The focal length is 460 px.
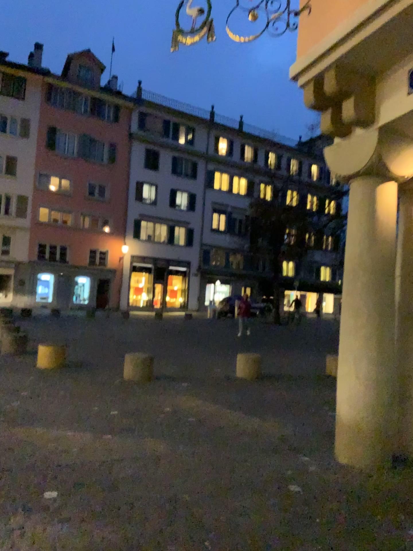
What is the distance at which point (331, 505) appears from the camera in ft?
10.4

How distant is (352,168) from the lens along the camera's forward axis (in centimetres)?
436

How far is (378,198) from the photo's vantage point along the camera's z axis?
14.3ft

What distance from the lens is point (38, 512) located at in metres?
2.85

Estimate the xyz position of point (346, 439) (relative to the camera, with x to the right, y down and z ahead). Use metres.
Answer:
(1.27, 1.53, 4.12)

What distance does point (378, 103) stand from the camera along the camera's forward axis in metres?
3.96

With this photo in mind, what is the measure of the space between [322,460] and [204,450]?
109cm

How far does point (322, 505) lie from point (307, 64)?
144 inches

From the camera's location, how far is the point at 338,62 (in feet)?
12.6

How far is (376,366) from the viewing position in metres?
4.23

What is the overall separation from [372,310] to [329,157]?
61.1 inches

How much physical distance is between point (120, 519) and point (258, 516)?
2.85ft

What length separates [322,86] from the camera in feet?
13.9

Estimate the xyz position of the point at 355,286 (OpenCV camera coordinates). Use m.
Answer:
(1.41, 0.16, 4.32)

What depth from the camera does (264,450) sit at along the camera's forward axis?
14.3 ft

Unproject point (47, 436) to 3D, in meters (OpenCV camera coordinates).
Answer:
(-1.50, 1.58, 4.33)

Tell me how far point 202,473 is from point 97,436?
50.6 inches
